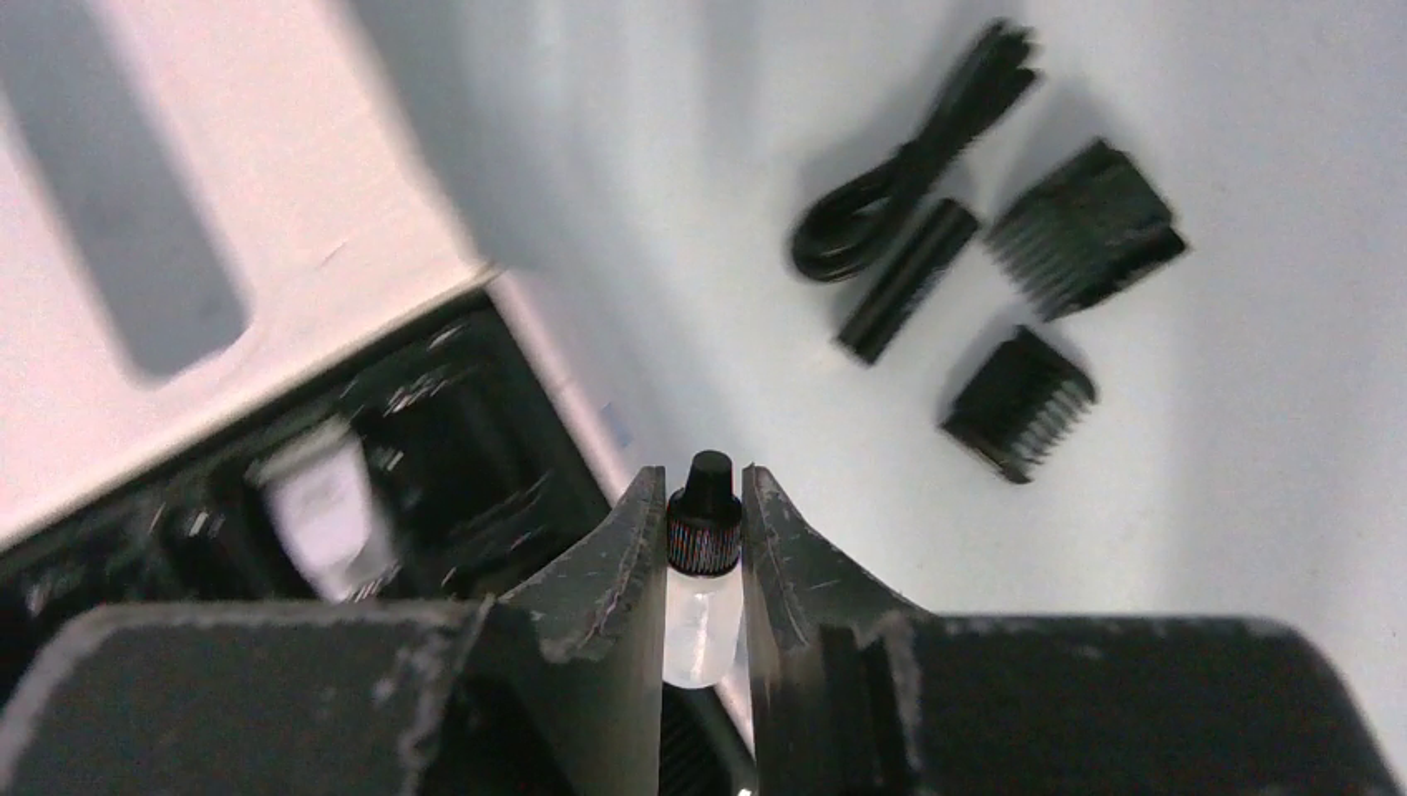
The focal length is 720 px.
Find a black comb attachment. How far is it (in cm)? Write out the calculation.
Pixel: (1027, 393)
Edges: (980, 455), (1061, 356)
Span in pixels = √((1061 - 980)² + (455 - 356)²) = 128 px
Real span ≈ 4.6 cm
Distance = focal length × real span / span in pixels = 720 × 4.6 / 128 = 25.9 cm
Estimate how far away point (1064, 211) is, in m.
0.252
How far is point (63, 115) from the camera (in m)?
0.226
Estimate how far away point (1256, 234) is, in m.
0.263
